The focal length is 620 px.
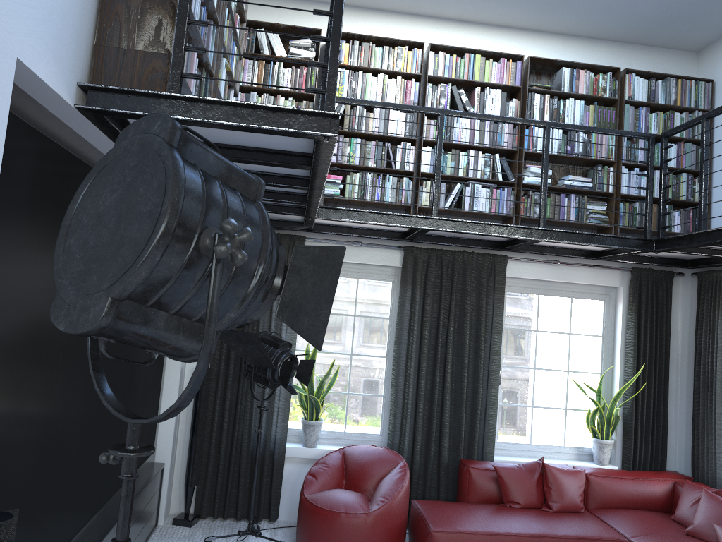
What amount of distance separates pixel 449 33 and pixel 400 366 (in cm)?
306

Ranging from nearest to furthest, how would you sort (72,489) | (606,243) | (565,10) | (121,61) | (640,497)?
(121,61)
(72,489)
(606,243)
(640,497)
(565,10)

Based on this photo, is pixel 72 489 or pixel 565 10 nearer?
pixel 72 489

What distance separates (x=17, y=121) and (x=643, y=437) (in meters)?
5.40

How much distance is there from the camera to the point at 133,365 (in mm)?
3938

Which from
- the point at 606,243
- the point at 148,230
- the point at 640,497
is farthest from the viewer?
the point at 640,497

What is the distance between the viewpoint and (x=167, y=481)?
4.91 meters

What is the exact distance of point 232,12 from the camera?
389 centimetres

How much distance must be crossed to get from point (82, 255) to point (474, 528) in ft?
13.4

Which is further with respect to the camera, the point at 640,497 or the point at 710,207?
the point at 710,207

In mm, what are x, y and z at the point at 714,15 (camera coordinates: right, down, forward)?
(3004, -1959, 5308)

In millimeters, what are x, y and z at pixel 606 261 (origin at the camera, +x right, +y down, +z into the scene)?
(2250, 143, 5737)

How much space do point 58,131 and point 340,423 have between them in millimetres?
3803

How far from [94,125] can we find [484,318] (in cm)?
381

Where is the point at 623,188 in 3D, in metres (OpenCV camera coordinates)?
(2.33, -0.51, 5.54)

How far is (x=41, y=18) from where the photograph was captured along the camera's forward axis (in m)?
1.90

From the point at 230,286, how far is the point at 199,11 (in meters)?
2.39

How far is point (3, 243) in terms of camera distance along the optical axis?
6.71ft

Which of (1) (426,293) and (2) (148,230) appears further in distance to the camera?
(1) (426,293)

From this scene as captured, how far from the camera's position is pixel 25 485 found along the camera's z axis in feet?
7.90

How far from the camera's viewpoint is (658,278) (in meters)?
5.67

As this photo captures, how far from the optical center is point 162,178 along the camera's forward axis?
3.14 ft

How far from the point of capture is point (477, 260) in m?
5.51
